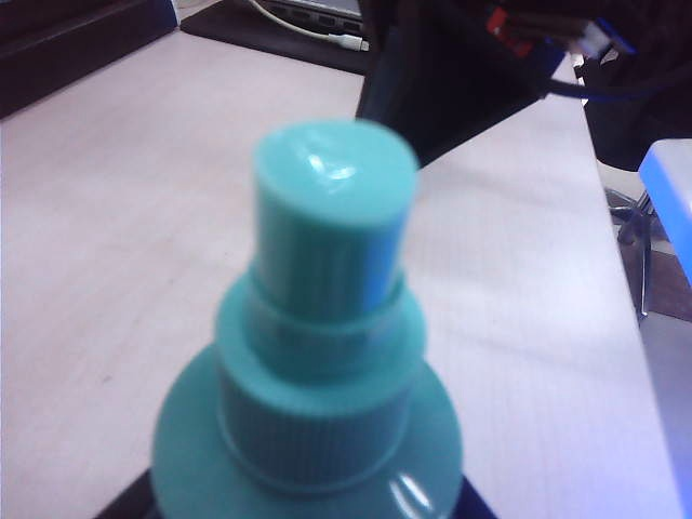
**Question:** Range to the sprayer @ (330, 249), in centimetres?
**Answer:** 5.7 centimetres

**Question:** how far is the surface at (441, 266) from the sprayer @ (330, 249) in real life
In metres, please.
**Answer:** 0.159 metres

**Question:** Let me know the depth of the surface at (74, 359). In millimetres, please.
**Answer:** 156 millimetres

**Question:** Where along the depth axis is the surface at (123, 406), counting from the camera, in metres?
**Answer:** 0.147 metres

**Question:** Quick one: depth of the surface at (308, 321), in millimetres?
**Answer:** 63 millimetres

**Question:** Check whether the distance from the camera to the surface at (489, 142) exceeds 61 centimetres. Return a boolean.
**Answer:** false

